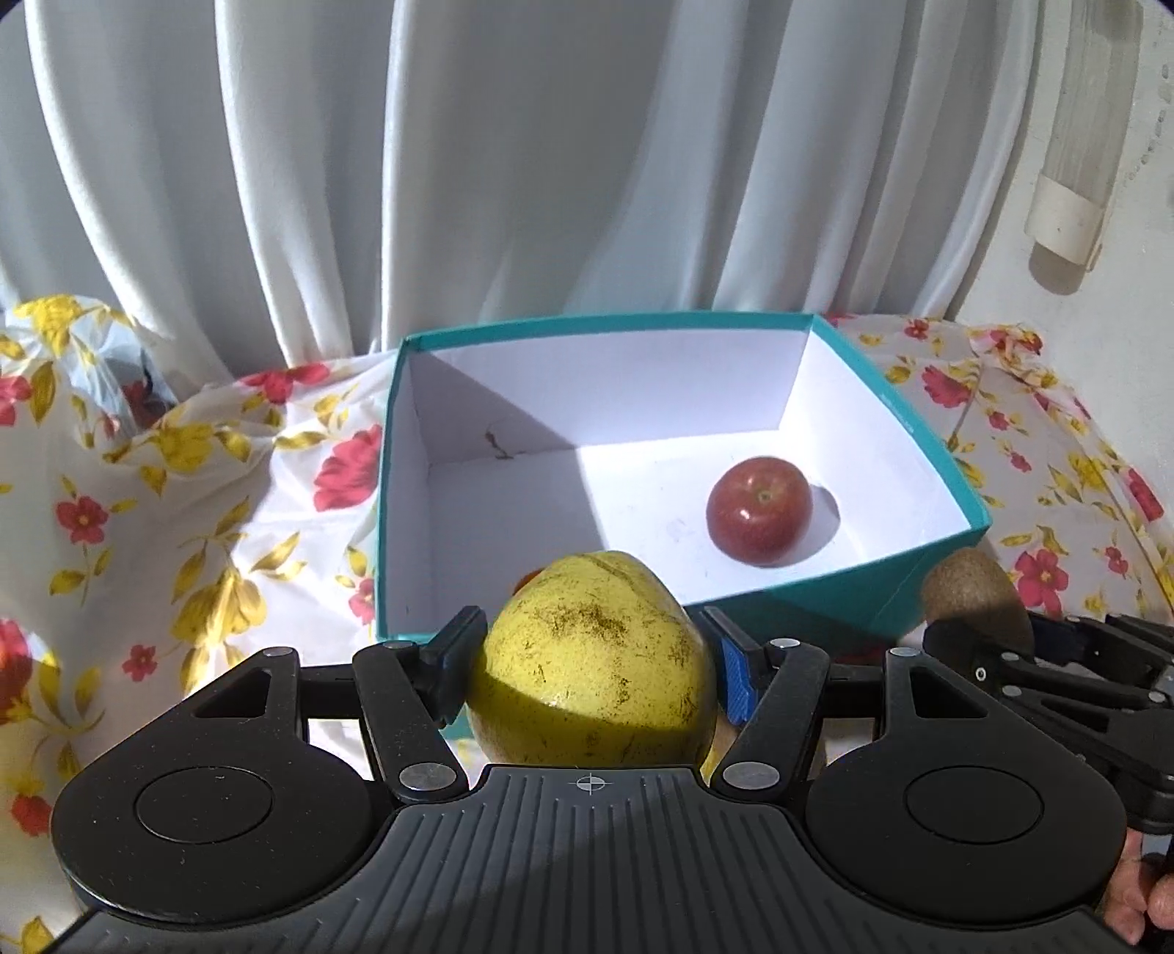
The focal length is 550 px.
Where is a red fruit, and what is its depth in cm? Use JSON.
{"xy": [760, 505], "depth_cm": 31.1}
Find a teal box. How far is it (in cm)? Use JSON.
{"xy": [536, 442], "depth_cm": 39.5}
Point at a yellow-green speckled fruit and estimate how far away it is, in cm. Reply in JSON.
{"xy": [593, 671], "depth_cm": 9.9}
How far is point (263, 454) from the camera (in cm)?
38.1
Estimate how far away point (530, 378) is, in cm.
35.5
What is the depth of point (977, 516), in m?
0.229
